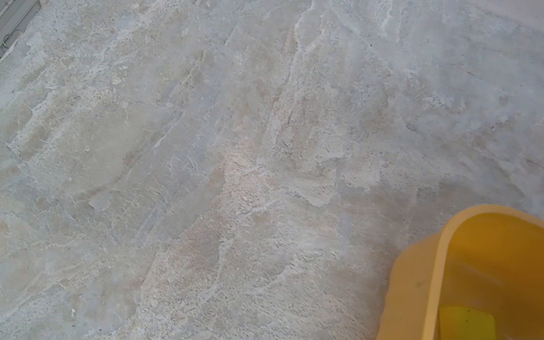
Input: Say the depth of the point at 297,318.
A: 6 in
B: 15 in
C: 10 in
D: 4 in
Output: C
Input: What's the camera depth reading for the point at 536,143?
A: 15 in
B: 9 in
Output: A
Input: Does the point at 284,195 fall at a range of less than 6 in from the camera?
A: No
B: Yes
Output: A
Input: checking depth order, the point at 124,7 or the point at 298,257 nearer the camera?
A: the point at 124,7
B: the point at 298,257
Output: B
Input: Check which of the point at 505,290 and the point at 59,143 is farther from the camera.
A: the point at 59,143
B: the point at 505,290
Output: B
Input: Tell me the distance between the point at 298,257 and the point at 124,7.
A: 19 in
B: 11 in
Output: B
